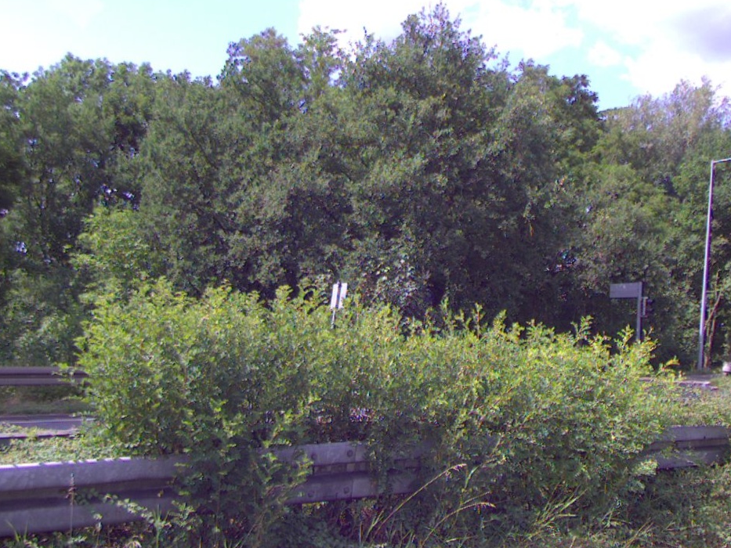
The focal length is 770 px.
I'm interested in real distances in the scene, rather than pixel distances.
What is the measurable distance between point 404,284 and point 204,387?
1656cm

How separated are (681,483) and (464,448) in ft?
6.59

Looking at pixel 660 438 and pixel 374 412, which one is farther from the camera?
pixel 660 438

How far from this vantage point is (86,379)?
3.63 m

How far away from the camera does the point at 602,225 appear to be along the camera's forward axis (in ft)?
96.6

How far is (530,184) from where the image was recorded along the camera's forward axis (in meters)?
23.3

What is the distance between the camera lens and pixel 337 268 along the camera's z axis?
20.4m

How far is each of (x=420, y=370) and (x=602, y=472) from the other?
1419 millimetres

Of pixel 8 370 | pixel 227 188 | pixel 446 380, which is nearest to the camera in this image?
pixel 446 380

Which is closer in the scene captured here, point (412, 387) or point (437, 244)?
point (412, 387)

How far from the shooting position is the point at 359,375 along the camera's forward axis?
4.18 m

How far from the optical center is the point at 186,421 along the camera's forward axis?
11.4ft

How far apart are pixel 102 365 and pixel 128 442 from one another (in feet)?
1.18

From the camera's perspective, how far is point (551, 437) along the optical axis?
4.58m

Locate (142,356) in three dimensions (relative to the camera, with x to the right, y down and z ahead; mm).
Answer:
(-1045, 375, 3568)

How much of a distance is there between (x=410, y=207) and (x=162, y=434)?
62.6 ft

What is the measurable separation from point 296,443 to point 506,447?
1.30 metres

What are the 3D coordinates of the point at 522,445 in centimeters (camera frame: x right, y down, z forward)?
(93, 97, 452)

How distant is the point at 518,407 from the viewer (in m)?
4.33

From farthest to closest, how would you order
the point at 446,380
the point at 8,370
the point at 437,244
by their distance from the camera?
the point at 437,244
the point at 8,370
the point at 446,380

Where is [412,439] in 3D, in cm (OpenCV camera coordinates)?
(26, 90, 431)

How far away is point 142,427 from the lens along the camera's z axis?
3450 mm

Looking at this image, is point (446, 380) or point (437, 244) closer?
point (446, 380)
